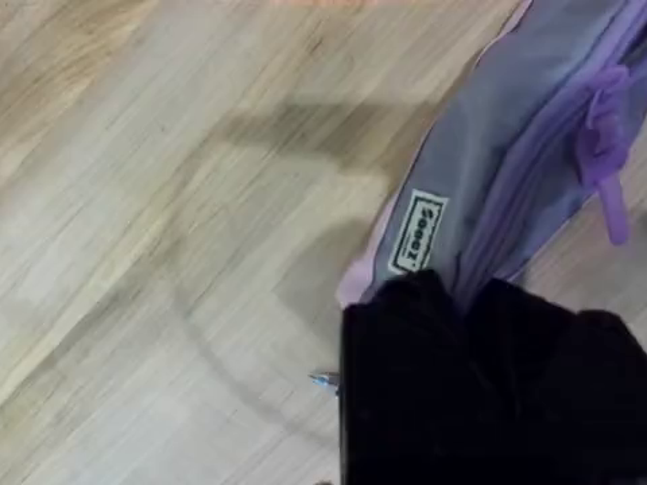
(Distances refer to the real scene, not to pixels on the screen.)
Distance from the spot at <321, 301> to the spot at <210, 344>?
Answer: 0.075 meters.
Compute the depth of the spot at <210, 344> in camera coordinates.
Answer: 0.306 meters.
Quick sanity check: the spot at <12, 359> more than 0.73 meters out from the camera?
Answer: No.
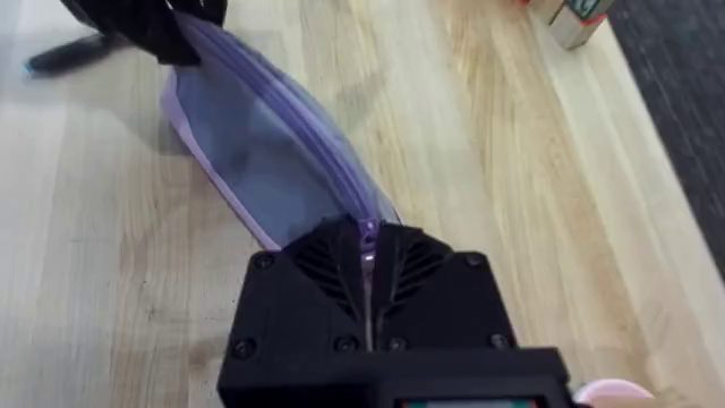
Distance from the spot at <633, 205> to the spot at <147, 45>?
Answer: 0.380 meters.
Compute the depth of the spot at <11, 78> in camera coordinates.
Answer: 0.320 meters.
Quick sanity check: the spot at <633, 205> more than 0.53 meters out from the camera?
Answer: No.
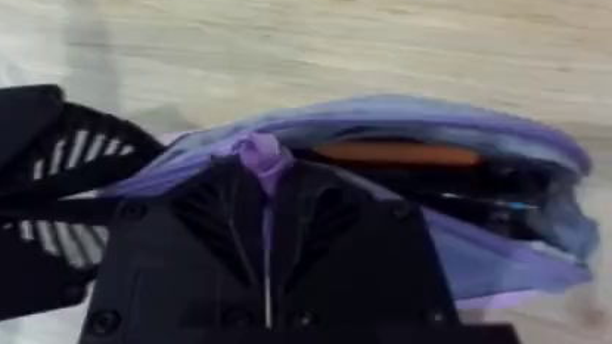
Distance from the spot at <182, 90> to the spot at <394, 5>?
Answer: 0.134 meters.
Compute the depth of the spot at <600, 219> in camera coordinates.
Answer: 0.282 meters.
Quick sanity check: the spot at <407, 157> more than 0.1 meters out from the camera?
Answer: Yes.
